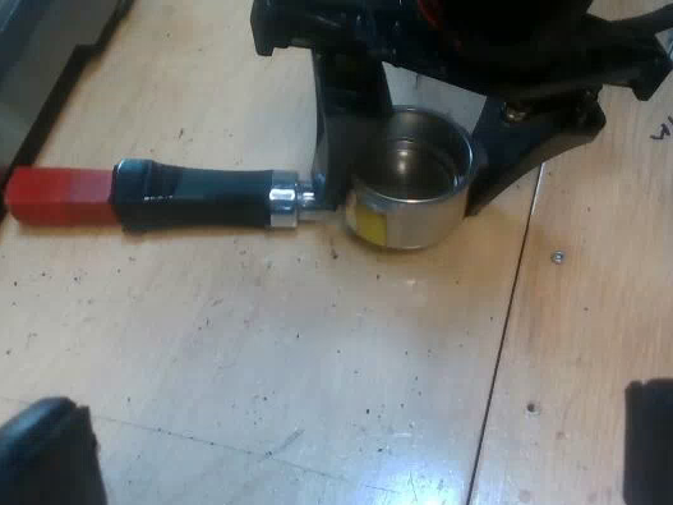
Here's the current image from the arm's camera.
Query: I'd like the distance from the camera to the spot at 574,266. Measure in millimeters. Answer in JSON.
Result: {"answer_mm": 343}
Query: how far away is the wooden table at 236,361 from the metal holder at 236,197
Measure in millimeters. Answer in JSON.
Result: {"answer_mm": 71}
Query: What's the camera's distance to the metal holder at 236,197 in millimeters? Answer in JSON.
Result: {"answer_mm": 340}
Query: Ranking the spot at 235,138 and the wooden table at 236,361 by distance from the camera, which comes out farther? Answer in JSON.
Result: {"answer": "spot at 235,138"}
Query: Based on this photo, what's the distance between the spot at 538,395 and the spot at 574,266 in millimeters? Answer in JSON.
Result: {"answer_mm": 63}
